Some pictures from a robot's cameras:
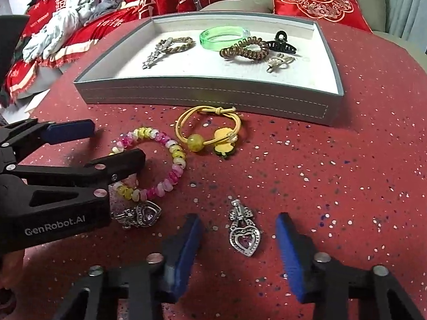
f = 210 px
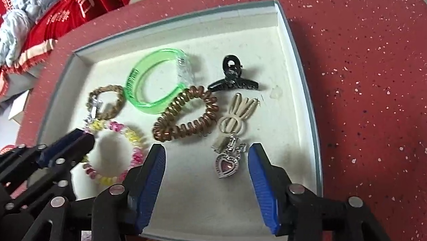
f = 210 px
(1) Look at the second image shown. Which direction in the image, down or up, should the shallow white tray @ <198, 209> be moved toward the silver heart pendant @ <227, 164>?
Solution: up
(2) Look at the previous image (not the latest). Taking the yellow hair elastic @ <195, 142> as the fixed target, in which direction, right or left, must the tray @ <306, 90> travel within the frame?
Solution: left
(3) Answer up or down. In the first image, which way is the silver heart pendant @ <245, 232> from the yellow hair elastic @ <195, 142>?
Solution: down
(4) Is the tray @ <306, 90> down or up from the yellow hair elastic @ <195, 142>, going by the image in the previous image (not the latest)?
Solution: up
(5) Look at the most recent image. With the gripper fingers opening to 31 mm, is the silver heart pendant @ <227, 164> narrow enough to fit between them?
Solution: Yep.
